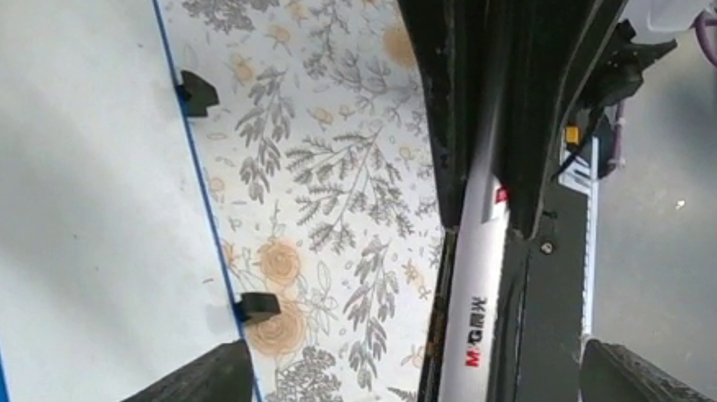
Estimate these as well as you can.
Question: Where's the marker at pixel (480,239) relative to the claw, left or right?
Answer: Measured against the claw, the marker at pixel (480,239) lies right.

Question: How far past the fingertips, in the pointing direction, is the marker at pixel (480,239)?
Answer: Measured along the approach axis, the fingertips are short of the marker at pixel (480,239) by 2.1 cm.

